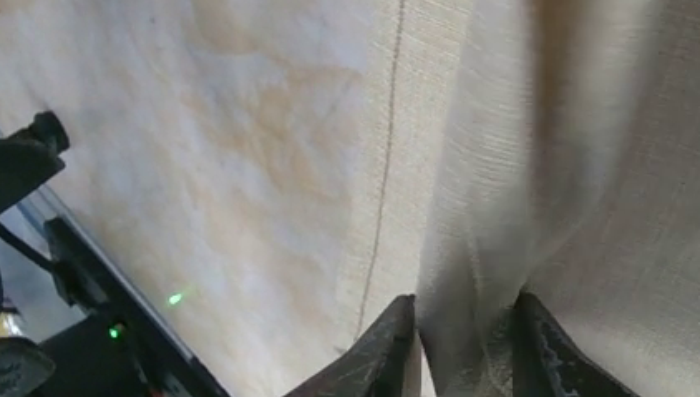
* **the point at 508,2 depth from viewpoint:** 0.135 m
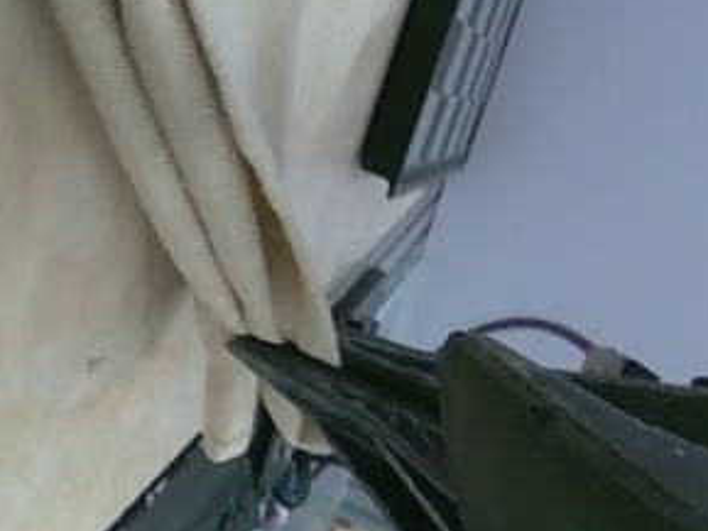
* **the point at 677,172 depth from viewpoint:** 0.813 m
